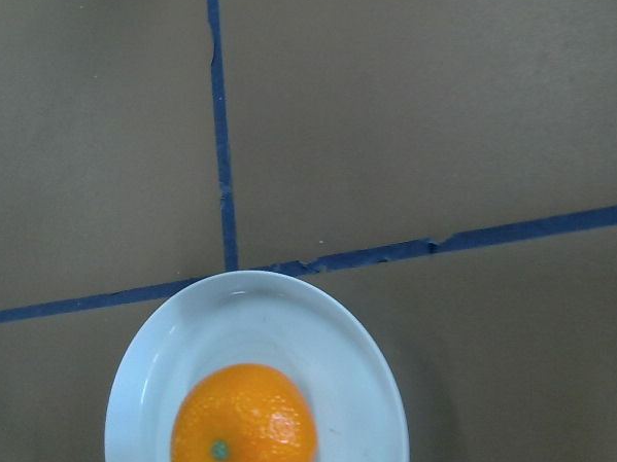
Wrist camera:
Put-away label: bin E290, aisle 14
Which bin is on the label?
The label says bin E290.
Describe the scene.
An orange fruit with a small green spot near its stem end sits on a round white plate. The plate rests on a brownish-grey surface crossed by blue lines, and its lower edge is cut off by the bottom of the photo.
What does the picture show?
It shows an orange fruit on a white plate, on a brownish-grey surface with blue lines.
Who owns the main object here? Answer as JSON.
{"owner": null, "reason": "The photo can't show who owns it."}
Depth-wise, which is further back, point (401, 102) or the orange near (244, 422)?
Point (401, 102).
